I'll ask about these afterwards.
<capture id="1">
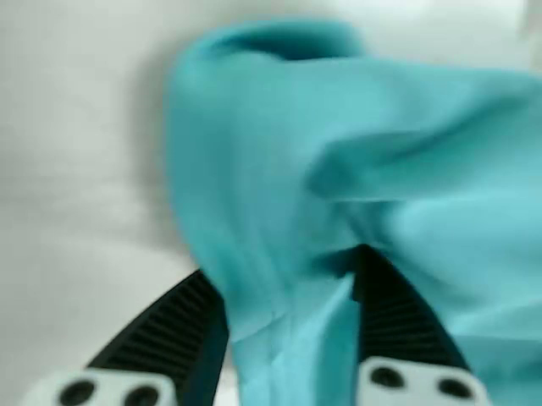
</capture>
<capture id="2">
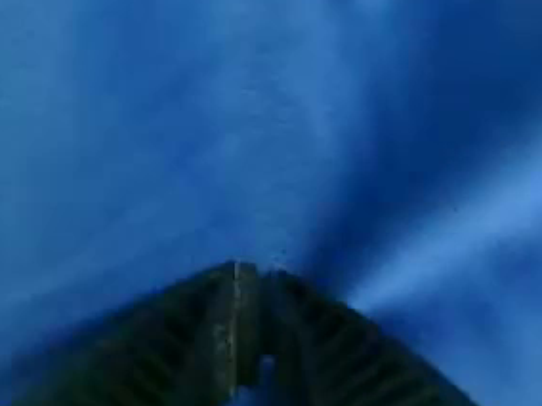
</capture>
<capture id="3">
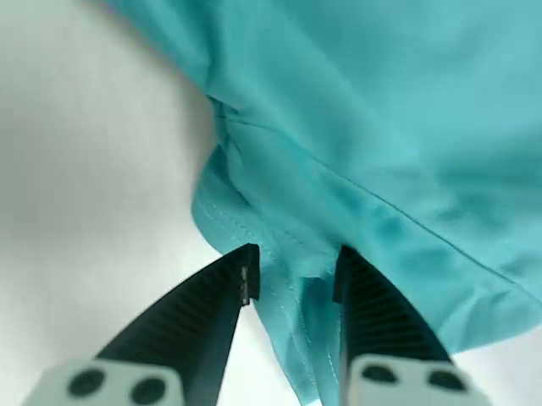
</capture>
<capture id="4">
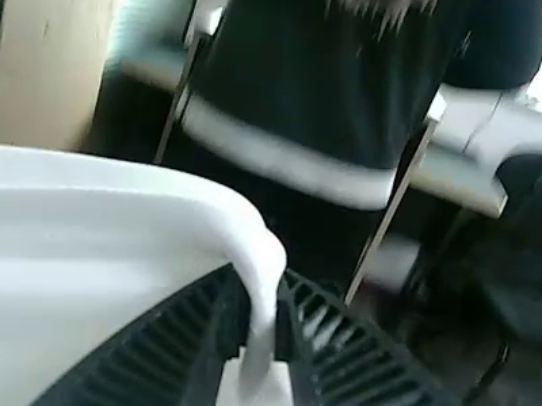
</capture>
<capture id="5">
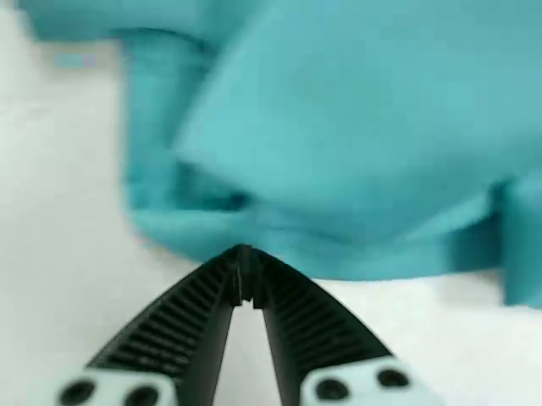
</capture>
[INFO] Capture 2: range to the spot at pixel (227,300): 124 mm
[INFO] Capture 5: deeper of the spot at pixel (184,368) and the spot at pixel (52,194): the spot at pixel (52,194)
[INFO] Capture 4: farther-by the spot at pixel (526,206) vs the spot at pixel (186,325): 1999 mm
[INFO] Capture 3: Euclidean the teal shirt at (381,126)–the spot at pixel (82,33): 102 mm
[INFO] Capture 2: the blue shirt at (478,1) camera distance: 135 mm
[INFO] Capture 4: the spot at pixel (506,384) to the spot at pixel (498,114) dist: 980 mm
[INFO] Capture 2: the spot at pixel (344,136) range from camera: 136 mm
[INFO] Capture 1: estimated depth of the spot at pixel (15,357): 139 mm
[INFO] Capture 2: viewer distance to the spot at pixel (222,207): 135 mm
